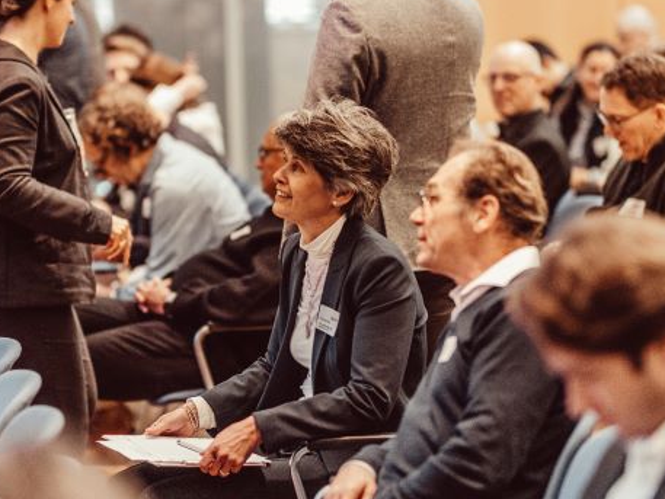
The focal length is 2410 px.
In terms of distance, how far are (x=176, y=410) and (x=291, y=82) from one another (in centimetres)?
1056

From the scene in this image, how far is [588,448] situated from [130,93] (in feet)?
17.1

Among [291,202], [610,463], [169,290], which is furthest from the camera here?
[169,290]

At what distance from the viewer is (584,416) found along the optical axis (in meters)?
3.72

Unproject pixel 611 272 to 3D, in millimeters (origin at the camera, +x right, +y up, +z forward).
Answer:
(297, -25, 2562)

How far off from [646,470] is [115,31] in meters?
10.8

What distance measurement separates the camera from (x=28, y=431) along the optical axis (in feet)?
10.8

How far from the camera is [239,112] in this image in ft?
52.0

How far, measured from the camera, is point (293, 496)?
4857 mm

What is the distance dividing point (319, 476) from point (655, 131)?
238 cm

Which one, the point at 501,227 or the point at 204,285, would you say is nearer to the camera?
the point at 501,227

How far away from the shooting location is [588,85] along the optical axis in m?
12.9

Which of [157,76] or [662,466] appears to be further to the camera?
[157,76]

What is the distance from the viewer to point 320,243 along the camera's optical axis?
4.95 meters

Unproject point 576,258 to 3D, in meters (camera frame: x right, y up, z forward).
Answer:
(0.26, -0.01, 2.61)

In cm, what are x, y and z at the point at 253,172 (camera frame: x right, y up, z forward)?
(-52, 51, 1592)

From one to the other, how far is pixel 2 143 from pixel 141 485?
1.08m

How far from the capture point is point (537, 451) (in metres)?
3.86

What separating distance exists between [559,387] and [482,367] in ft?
0.42

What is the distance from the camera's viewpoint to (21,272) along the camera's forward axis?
5.78 m

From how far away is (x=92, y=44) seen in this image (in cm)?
904

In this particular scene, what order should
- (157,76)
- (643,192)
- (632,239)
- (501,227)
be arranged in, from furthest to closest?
(157,76)
(643,192)
(501,227)
(632,239)

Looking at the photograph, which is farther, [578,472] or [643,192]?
[643,192]
